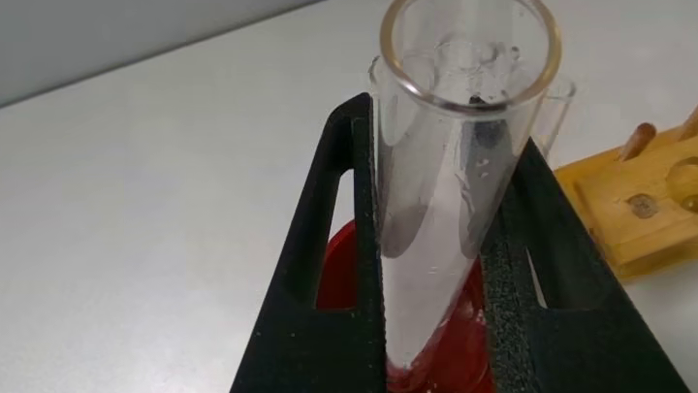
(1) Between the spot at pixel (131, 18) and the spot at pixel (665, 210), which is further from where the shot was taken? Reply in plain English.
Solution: The spot at pixel (131, 18) is more distant.
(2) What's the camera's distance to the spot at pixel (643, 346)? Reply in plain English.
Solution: Roughly 7.6 centimeters.
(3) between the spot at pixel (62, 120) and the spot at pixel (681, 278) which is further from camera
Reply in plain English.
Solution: The farther one is the spot at pixel (62, 120).
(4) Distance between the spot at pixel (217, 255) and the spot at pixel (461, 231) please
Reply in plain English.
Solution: roughly 25.3 centimeters
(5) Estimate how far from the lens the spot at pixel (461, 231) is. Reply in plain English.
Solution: Close to 10.6 centimeters.
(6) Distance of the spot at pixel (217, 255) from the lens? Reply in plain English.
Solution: The camera is 34.2 centimeters from the spot at pixel (217, 255).
